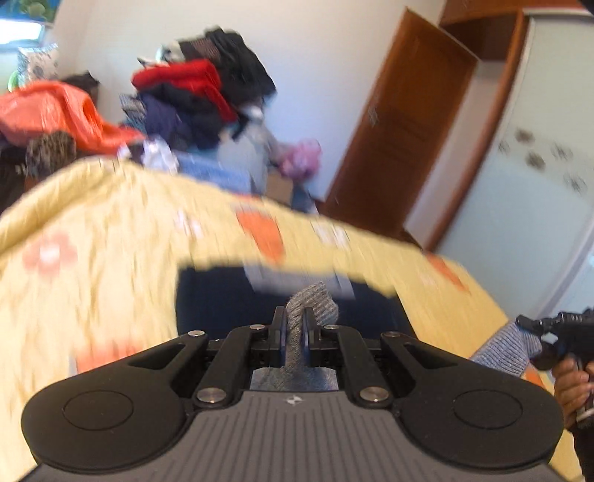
Tell me: point (230, 301) or point (357, 122), which is nearer the camera?
point (230, 301)
Give the 3D distance separating point (230, 301) and point (498, 116). In cm, please.
163.4 centimeters
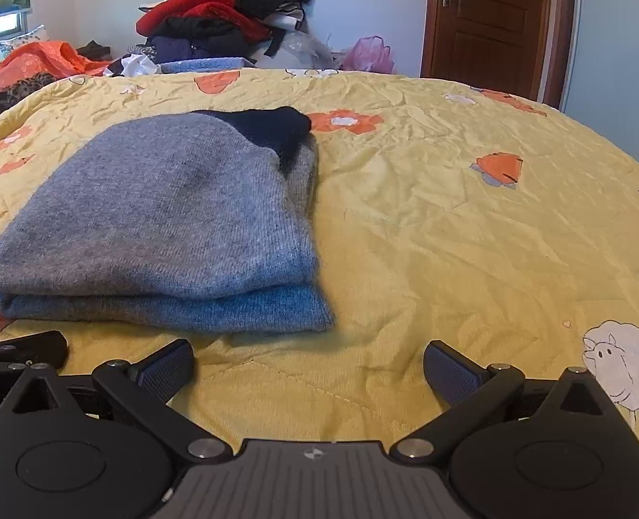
Tell me: point (489, 55) or point (251, 320), which is nearer the camera?
point (251, 320)
Give the 3D distance separating point (251, 320) and point (18, 320). In cm, please.
14.2 centimeters
